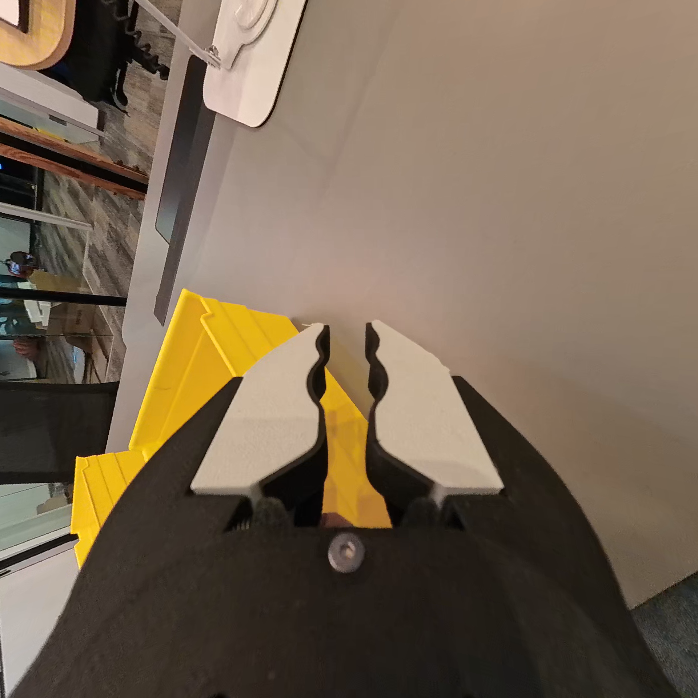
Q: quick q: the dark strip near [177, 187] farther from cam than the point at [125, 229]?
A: No
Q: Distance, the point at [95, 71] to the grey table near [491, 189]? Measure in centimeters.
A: 181.7 centimeters
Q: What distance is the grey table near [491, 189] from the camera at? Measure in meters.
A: 0.186 meters
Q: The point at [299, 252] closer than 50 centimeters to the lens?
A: Yes
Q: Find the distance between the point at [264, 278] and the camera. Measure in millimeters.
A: 330 millimeters
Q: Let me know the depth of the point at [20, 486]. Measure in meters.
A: 3.880 meters
